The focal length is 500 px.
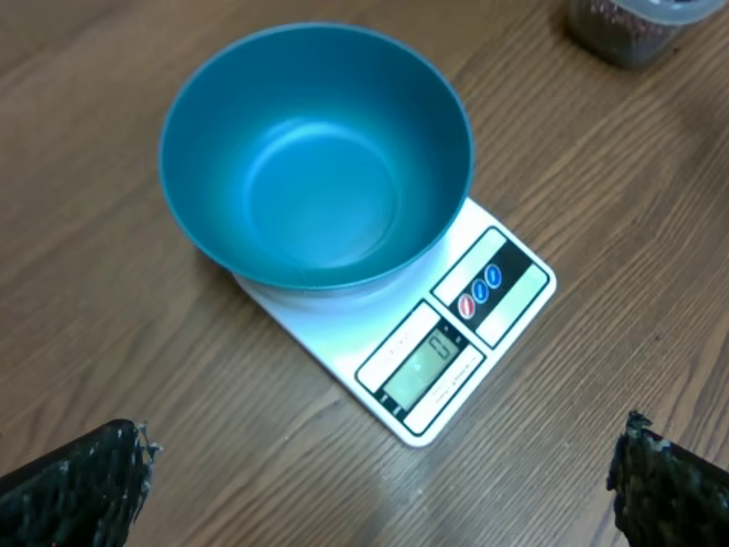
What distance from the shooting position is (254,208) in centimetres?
31.6

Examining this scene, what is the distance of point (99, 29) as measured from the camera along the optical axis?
426mm

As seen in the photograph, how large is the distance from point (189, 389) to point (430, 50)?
0.330 m

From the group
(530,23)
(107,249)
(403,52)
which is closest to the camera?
(403,52)

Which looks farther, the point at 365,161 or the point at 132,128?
the point at 132,128

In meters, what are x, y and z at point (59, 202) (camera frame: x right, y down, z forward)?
(-0.221, -0.051, 0.366)

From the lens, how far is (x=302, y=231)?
31.4 cm

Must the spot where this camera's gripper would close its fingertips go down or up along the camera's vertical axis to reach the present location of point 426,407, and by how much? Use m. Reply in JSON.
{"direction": "down", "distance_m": 0.048}

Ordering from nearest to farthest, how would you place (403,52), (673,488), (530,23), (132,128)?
(673,488) → (403,52) → (132,128) → (530,23)

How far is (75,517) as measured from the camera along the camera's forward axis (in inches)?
3.12

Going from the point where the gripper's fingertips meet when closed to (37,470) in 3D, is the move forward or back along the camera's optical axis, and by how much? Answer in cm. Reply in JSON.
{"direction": "back", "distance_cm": 2.3}

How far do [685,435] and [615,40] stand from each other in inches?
12.08

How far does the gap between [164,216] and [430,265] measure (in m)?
0.195

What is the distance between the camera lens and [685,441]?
0.307 metres

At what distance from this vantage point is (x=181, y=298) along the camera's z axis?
34.0cm

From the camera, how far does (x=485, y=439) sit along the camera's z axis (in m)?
0.307

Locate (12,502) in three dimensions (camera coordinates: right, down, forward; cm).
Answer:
(-4.6, 3.0, 6.6)

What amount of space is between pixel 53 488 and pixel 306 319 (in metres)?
0.238

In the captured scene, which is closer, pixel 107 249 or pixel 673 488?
pixel 673 488

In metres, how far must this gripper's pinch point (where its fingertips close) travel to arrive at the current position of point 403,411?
0.208

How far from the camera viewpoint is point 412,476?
0.983 ft

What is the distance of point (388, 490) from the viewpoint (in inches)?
11.68

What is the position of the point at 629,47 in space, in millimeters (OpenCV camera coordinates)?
(216, -184, 391)

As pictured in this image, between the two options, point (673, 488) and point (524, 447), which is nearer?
point (673, 488)

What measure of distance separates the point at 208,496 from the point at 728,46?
55.4cm

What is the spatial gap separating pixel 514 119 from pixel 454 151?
14.4 cm

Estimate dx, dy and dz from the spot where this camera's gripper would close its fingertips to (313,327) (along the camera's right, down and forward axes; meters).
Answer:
(-0.034, 0.000, 0.214)
